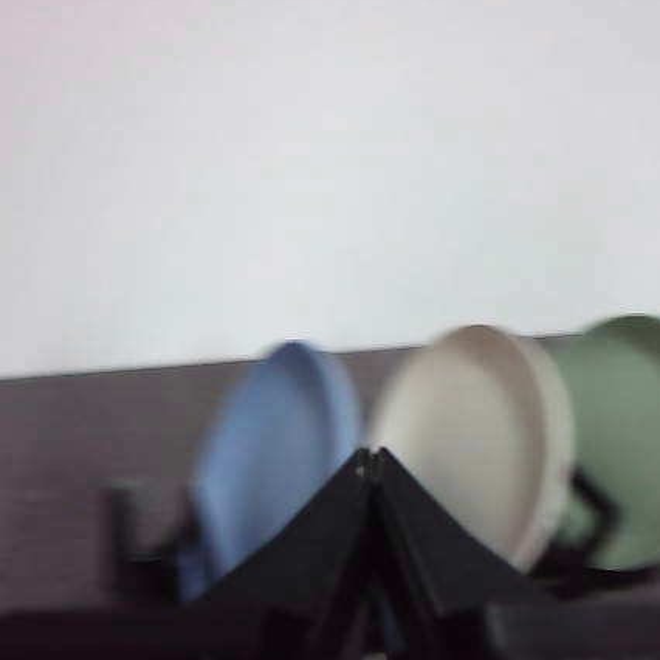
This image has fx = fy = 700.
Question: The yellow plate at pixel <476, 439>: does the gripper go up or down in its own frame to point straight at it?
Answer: Down

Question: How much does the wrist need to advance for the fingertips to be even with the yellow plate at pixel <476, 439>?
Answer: 14.0 in

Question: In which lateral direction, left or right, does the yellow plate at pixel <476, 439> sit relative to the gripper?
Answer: Right

